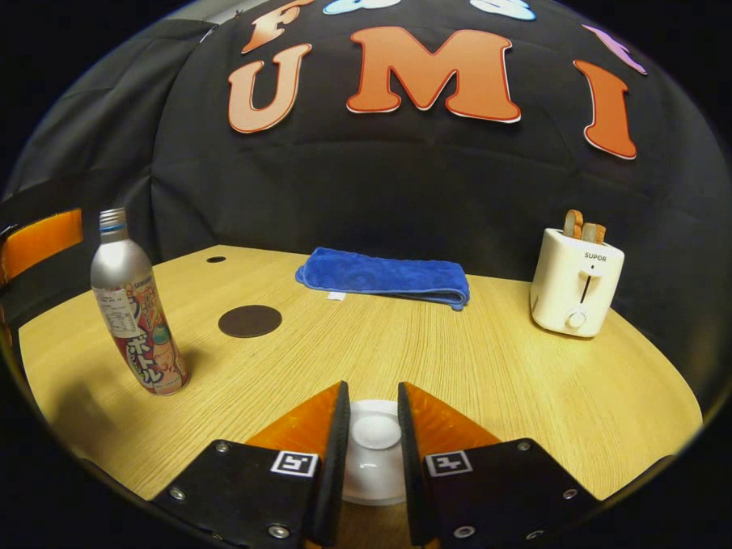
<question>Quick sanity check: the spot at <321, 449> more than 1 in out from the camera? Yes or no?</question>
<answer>Yes.</answer>
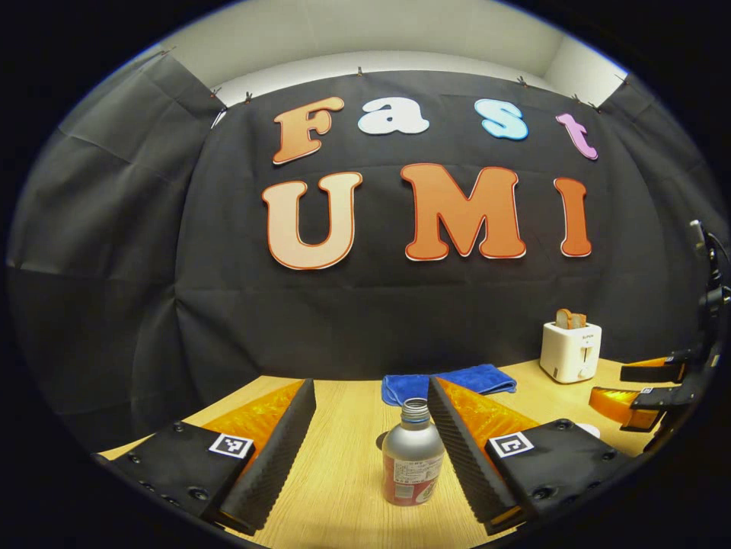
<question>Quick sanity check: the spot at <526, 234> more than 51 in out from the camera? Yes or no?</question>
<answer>No.</answer>
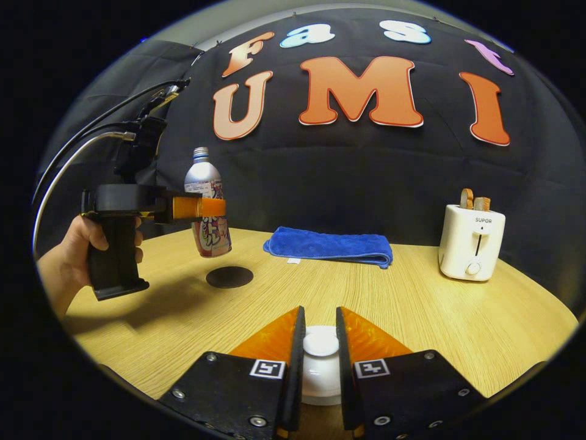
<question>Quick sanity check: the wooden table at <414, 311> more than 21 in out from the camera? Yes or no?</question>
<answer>No.</answer>
